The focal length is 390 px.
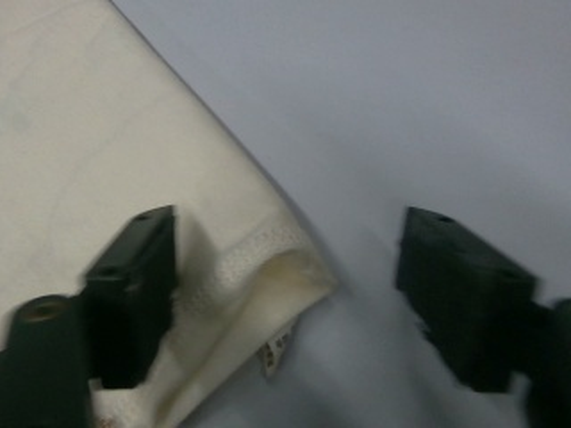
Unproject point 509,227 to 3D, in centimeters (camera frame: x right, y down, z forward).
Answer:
(6.2, 0.4, 11.3)

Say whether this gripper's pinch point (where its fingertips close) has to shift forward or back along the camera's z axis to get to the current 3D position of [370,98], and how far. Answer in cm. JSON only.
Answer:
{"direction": "forward", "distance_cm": 2.1}

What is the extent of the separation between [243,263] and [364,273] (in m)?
0.04

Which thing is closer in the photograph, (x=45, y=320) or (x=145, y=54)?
(x=45, y=320)

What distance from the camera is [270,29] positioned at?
5.96 inches

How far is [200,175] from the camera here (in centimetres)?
12.2

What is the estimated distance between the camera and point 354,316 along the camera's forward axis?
4.09 inches

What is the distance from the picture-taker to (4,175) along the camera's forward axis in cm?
12.6

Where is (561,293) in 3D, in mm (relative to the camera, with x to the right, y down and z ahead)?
(70, 20, 105)

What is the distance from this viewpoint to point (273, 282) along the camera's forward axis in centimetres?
9.3

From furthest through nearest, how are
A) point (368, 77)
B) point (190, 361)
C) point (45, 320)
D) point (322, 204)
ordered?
point (368, 77) > point (322, 204) > point (190, 361) > point (45, 320)

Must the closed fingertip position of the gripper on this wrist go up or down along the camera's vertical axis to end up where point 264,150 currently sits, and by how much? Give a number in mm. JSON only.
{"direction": "up", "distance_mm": 29}

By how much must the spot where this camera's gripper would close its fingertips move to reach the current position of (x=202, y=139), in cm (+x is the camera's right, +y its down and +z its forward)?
(-2.6, -3.3, 1.5)

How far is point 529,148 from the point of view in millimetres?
123

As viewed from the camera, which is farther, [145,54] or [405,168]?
[145,54]

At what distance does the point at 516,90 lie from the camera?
133 millimetres

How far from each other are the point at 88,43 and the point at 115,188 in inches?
2.99

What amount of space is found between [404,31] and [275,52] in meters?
0.05

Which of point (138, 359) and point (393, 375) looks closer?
point (138, 359)

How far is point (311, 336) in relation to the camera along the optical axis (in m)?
0.10

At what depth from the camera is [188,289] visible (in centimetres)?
8.9

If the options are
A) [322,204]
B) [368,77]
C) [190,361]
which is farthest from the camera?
[368,77]

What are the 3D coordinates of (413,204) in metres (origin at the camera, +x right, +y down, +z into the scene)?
(0.037, -0.003, 0.116)

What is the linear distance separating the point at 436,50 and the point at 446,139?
0.04 meters

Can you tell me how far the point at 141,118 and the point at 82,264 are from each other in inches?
2.22

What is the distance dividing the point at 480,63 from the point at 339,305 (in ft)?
0.32

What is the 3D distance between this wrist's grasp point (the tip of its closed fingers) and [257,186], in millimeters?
18
